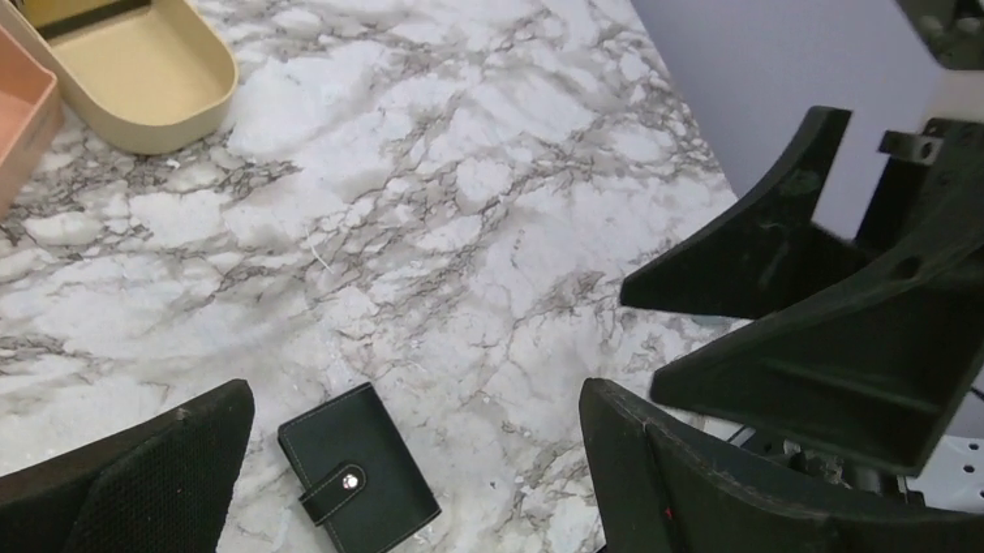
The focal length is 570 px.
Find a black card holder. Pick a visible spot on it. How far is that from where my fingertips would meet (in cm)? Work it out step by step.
Where the fingertips would meet: pixel (415, 390), depth ≈ 14.9 cm
Black card holder: pixel (366, 498), depth ≈ 36.7 cm
Forward = object depth - fingertip depth = 36.7 - 14.9 = 21.8 cm
Right of the fingertips ≈ -4.2 cm
Down from the fingertips ≈ 9.8 cm
Distance = √(forward² + right² + down²) = √(21.8² + (-4.2)² + 9.8²) = 24.3 cm
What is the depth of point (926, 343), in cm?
16.9
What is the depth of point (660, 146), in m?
0.68
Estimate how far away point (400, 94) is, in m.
0.51
